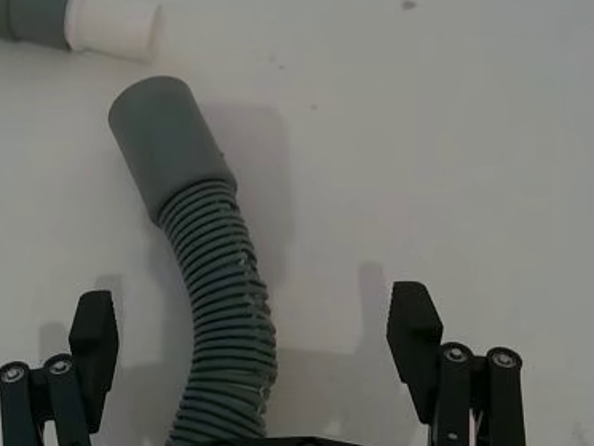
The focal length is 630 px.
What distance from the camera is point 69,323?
6.54 inches

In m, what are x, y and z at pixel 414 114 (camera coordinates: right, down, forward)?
(0.037, -0.035, 0.208)

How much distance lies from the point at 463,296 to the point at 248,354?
70 mm

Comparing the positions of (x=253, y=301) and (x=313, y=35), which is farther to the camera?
(x=313, y=35)

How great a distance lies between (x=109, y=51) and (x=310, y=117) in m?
0.068

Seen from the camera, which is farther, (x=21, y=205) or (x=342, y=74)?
(x=342, y=74)

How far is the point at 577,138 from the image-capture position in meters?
0.213

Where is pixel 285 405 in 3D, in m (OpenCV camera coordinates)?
(-0.003, 0.048, 0.166)

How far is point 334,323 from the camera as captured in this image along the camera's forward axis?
17.6 cm

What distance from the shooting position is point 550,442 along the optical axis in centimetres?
17.1

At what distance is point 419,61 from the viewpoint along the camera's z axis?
8.56 inches

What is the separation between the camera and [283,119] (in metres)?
0.201

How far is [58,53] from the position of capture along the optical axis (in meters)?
0.201

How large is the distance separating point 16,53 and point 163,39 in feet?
0.159

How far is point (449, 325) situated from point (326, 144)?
0.215ft

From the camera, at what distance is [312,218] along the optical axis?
18.9 centimetres

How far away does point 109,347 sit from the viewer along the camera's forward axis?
15.5 centimetres

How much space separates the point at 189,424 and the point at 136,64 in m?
0.117

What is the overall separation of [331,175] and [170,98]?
2.20 inches

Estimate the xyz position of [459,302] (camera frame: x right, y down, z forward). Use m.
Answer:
(0.046, 0.023, 0.184)

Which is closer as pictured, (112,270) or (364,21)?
(112,270)
